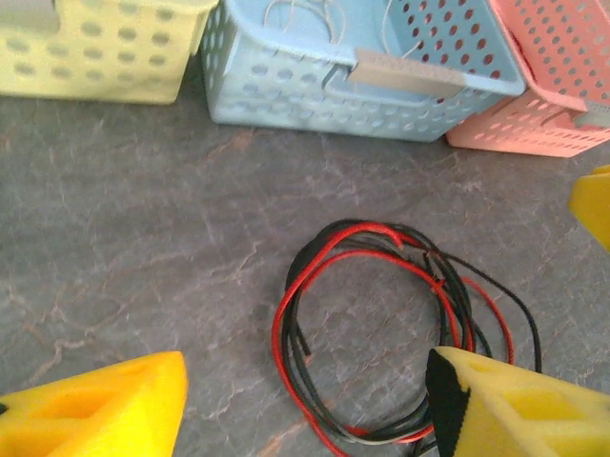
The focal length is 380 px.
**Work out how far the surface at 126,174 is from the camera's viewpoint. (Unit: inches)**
I'd say 8.0 in.

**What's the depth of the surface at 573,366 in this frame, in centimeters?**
The surface at 573,366 sits about 29.5 cm away.

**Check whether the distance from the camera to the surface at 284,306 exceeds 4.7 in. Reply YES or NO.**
YES

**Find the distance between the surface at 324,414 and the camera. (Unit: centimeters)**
The camera is 19.0 cm from the surface at 324,414.

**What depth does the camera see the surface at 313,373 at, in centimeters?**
I'd estimate 20.6 cm.

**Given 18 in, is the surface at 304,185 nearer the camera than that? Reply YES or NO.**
YES

